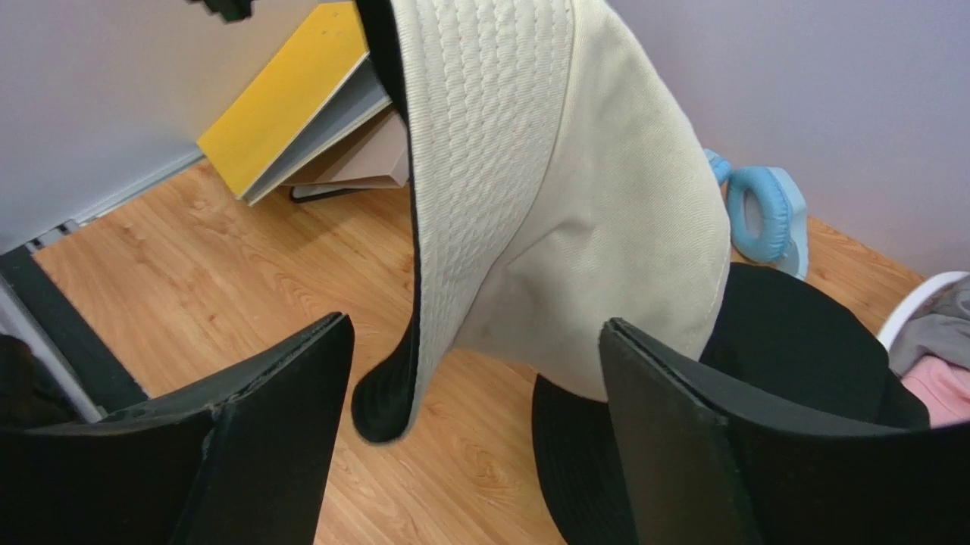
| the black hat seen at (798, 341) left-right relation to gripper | Right |
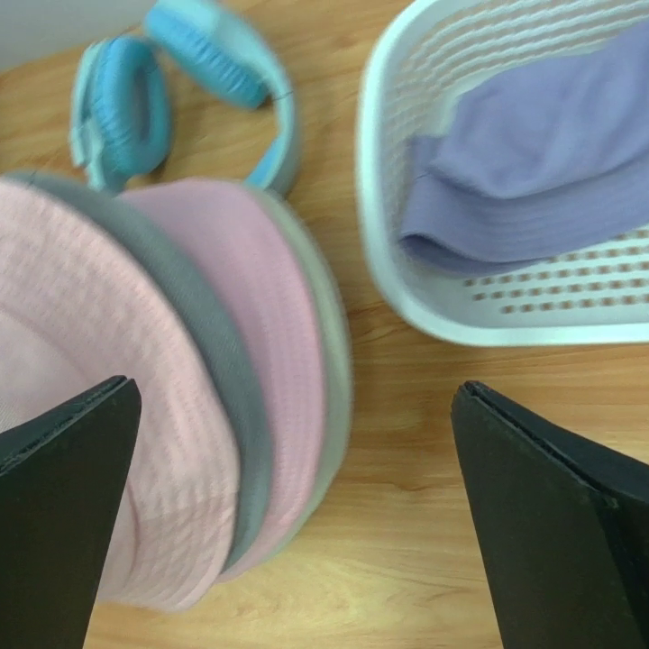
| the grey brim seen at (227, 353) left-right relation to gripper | Left |
